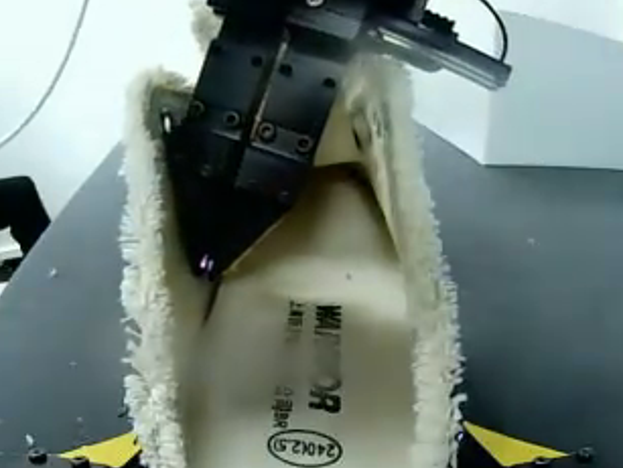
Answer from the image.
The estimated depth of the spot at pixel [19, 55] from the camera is 126 cm.
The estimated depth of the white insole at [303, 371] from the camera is 12 cm.
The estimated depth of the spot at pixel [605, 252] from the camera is 22 cm.
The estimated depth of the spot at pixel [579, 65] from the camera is 32 cm.
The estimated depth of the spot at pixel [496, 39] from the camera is 30 cm.
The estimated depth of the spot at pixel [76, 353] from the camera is 16 cm.
